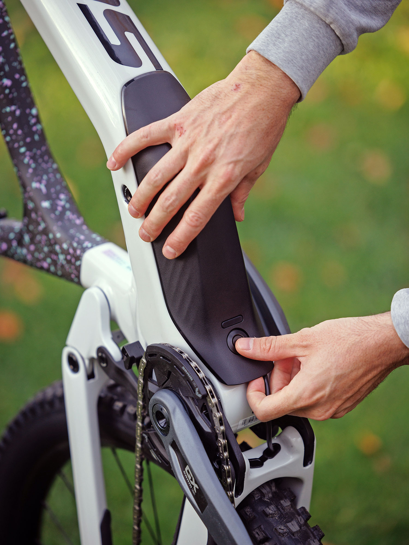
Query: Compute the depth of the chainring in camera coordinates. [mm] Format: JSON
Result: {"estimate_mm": 700}
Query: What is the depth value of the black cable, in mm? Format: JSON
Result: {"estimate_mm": 741}
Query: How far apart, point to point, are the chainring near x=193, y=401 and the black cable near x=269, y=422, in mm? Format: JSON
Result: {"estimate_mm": 85}
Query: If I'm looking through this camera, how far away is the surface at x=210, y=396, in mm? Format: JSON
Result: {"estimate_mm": 684}
